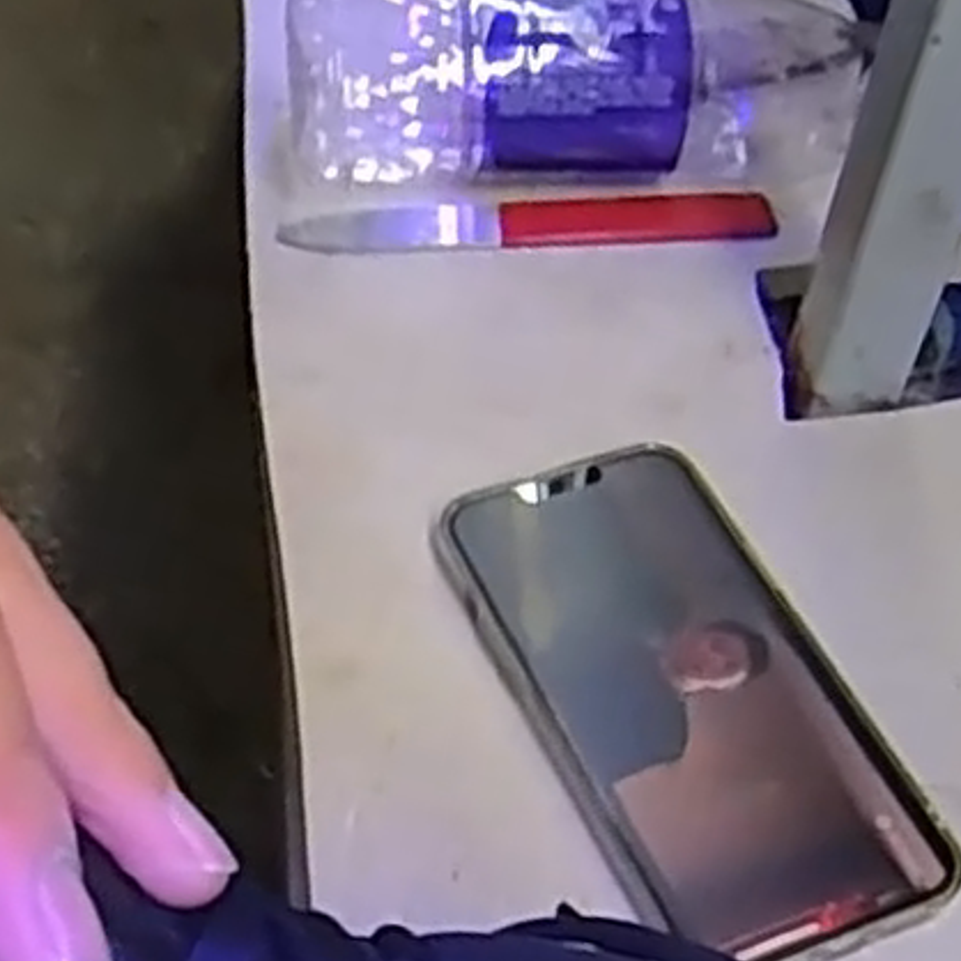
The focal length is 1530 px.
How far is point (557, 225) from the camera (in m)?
0.527
